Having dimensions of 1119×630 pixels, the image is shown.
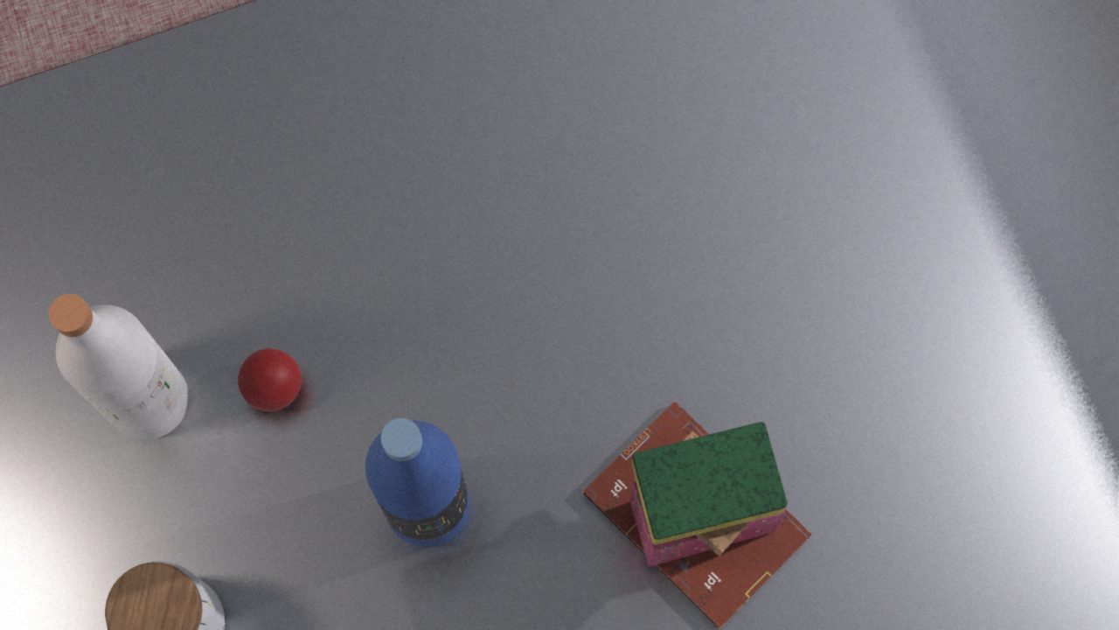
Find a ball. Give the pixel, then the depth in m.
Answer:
[269,380], 1.780 m

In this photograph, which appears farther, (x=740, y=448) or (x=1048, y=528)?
(x=1048, y=528)

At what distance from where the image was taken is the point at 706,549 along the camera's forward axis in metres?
1.772

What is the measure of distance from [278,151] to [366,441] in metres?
0.292

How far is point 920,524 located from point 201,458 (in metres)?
0.650

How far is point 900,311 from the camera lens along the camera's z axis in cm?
185.2

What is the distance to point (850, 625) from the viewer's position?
1.778 m

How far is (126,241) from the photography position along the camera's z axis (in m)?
1.872

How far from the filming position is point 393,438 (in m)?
1.516

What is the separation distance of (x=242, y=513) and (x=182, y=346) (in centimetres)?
16.6

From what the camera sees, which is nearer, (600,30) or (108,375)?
(108,375)

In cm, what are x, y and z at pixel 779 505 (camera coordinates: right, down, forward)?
(17.9, 15.4, 163.3)

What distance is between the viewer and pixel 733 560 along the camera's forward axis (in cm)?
177.7

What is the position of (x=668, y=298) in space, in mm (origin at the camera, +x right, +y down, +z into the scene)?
(100, -15, 1856)

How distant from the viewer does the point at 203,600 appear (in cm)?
168.9

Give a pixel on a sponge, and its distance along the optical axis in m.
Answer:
(708, 483), 1.638 m

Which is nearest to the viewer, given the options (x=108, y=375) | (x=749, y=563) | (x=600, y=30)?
(x=108, y=375)

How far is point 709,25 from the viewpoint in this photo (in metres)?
1.926

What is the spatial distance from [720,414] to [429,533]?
29.4cm
